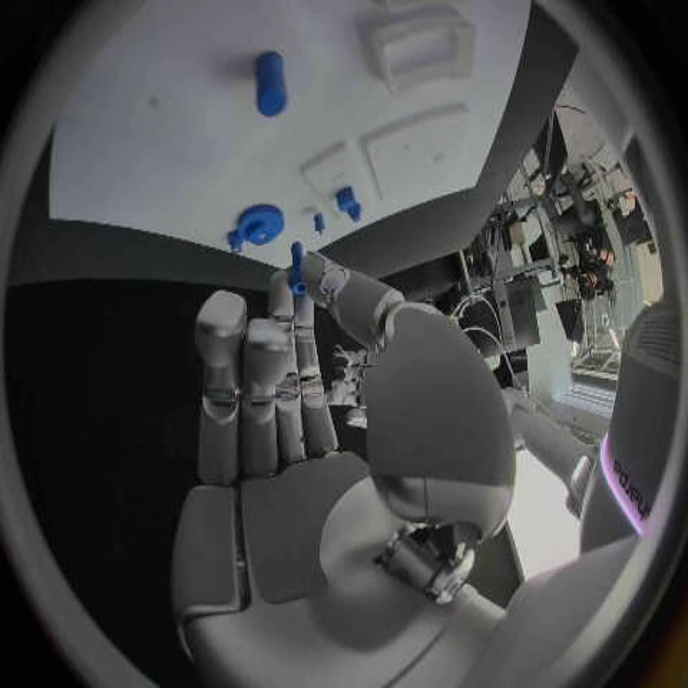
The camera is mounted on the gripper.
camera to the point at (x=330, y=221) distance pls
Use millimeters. About 277 millimeters.
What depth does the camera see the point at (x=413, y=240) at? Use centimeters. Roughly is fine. About 43 centimeters.
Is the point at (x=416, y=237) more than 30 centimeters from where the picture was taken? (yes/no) Yes.
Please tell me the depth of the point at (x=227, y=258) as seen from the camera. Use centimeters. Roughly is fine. About 28 centimeters.
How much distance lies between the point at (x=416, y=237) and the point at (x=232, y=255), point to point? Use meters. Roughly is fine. About 0.40 meters.
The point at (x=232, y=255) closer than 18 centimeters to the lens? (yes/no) No.
